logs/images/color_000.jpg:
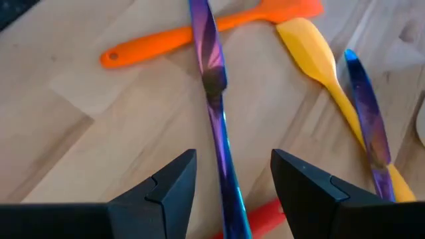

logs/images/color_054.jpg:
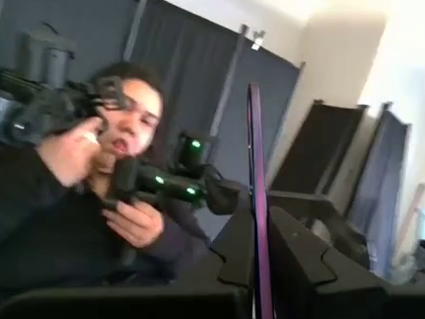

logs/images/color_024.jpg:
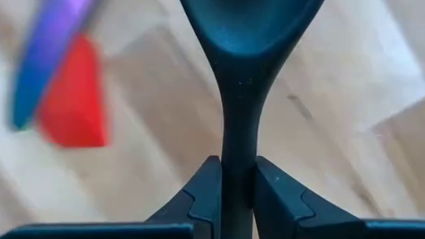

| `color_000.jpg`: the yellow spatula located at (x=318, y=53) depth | 19 cm. |
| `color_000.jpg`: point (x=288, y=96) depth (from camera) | 18 cm. |
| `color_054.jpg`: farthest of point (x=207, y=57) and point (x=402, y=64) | Point (x=402, y=64). |
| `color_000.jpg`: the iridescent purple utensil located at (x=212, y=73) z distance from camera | 16 cm. |
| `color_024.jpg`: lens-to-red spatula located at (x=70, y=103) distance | 14 cm. |
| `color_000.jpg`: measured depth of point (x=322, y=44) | 19 cm. |
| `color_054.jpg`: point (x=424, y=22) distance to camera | 314 cm. |
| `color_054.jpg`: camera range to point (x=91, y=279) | 56 cm. |
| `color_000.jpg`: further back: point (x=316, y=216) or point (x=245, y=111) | Point (x=245, y=111). |
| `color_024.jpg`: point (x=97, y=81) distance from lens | 13 cm. |
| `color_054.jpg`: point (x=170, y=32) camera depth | 191 cm. |
